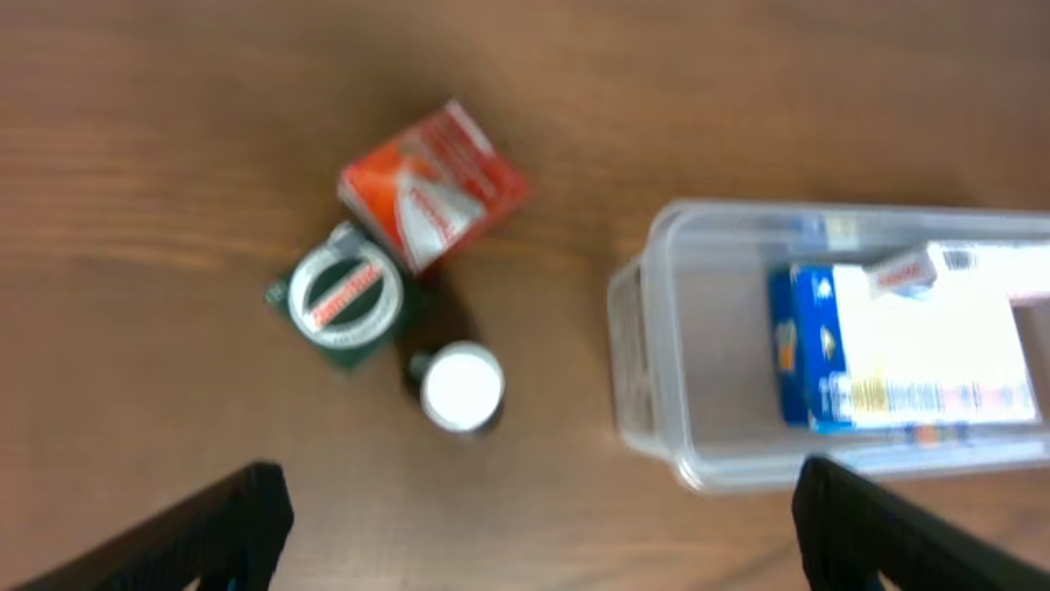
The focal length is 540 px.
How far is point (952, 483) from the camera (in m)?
0.37
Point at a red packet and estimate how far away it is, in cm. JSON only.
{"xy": [432, 187], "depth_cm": 29.8}
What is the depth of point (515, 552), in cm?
30.3
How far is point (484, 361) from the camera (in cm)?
20.9
